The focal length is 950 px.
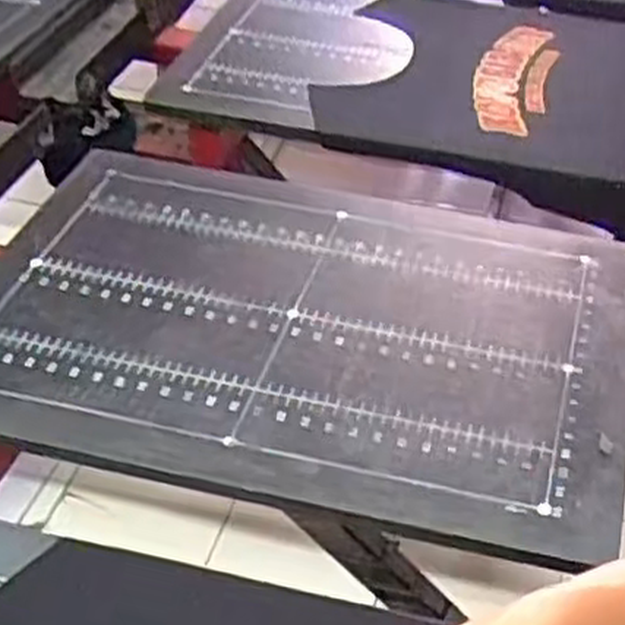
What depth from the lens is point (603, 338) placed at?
851mm

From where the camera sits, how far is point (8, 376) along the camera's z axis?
83.0 centimetres

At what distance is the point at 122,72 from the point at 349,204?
452mm

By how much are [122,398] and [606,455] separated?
1.310 ft

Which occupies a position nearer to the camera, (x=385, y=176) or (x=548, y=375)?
(x=548, y=375)

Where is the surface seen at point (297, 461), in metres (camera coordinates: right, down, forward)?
(-0.011, 0.118, 0.748)

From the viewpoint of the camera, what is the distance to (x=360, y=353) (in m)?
0.846

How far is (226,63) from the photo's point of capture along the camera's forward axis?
4.141 ft

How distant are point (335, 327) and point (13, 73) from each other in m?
0.643

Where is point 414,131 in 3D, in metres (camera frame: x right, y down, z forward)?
(0.140, -0.244, 1.308)

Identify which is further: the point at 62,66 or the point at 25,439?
the point at 62,66

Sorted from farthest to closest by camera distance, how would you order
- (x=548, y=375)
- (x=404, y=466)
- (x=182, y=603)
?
(x=548, y=375)
(x=404, y=466)
(x=182, y=603)

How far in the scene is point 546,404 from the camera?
2.621 feet

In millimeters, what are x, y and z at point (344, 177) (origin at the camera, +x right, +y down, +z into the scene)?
(48, -193, 1399)

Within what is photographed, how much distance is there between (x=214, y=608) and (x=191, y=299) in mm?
333

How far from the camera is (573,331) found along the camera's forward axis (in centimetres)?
85.9

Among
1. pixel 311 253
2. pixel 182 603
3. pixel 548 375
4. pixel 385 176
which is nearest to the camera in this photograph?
pixel 182 603

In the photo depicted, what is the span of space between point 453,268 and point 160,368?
300 mm

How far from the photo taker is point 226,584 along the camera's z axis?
0.656 m

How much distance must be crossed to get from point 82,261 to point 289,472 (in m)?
0.340

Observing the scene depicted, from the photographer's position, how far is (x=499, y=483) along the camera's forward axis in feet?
2.387

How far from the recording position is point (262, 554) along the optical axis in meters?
1.445

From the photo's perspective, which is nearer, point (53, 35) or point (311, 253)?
point (311, 253)
